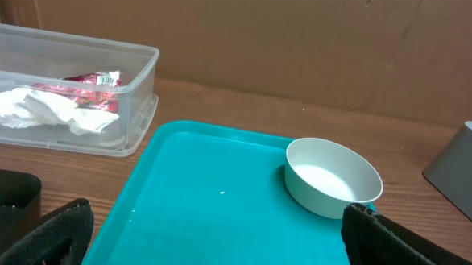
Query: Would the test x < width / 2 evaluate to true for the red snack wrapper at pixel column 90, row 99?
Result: yes
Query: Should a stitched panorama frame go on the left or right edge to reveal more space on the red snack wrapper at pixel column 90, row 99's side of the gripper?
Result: left
